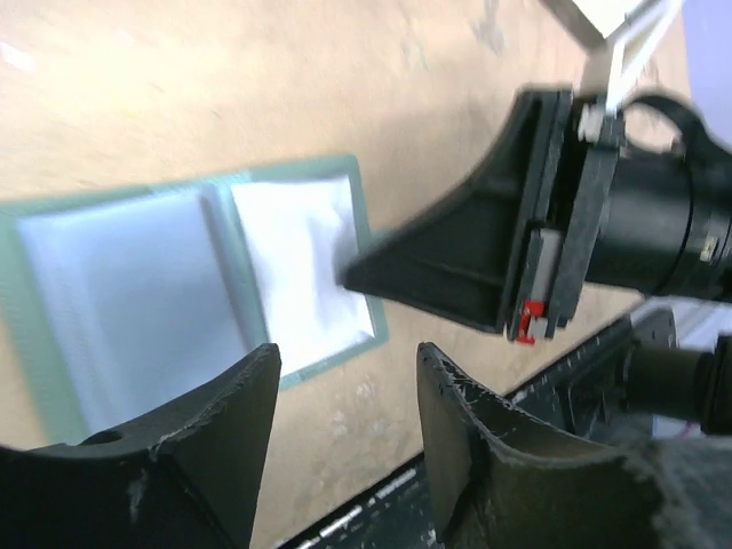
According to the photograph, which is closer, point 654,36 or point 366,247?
point 654,36

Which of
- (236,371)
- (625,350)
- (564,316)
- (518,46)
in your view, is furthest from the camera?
(625,350)

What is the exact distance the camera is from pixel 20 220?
158 mm

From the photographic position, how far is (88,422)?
0.558ft

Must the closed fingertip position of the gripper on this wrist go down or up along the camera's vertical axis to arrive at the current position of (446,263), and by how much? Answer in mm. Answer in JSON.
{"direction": "up", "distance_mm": 31}

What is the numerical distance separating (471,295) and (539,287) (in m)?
0.032

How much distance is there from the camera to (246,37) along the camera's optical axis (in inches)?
8.09

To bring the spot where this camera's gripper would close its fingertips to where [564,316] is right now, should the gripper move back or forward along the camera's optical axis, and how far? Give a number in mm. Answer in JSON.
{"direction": "forward", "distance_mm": 26}

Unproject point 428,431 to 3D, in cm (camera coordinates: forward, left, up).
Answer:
(12.3, -1.6, -4.3)

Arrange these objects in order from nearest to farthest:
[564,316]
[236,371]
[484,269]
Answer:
[236,371], [564,316], [484,269]

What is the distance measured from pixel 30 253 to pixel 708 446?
0.646 feet

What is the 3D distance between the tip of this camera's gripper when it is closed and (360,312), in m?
0.095

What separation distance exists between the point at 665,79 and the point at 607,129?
43.1 centimetres

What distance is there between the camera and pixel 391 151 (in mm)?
255

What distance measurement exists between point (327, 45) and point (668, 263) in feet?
0.622

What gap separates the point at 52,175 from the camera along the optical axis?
0.163 metres

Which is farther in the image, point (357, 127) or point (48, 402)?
point (357, 127)

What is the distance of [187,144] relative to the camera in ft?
0.626

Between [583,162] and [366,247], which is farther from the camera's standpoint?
[366,247]

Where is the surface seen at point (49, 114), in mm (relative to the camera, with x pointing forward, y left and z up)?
(163, 119, 60)

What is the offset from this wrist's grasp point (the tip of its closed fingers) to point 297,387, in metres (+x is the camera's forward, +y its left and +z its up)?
(0.074, 0.029, -0.030)

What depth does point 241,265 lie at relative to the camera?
0.674 feet

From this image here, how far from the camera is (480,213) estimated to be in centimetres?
18.8

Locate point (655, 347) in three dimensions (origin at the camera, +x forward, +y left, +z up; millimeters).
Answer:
(378, -244, -59)

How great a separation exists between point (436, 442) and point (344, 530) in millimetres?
159

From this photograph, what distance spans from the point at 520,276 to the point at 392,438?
0.432 feet

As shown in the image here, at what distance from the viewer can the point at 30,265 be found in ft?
0.523
